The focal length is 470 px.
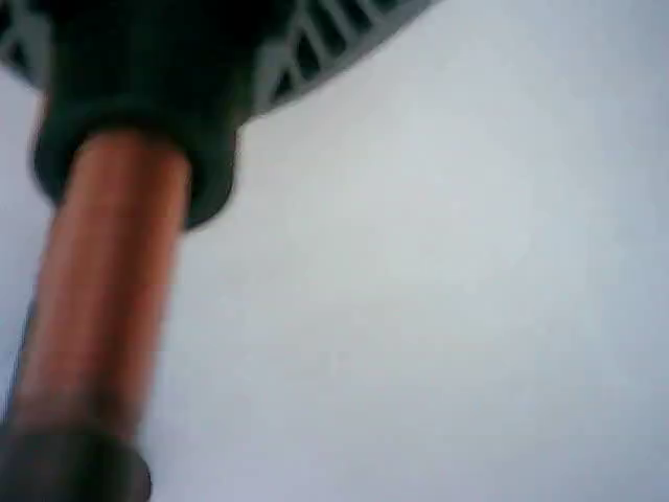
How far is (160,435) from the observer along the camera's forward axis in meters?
0.173

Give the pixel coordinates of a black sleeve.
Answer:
(136,116)
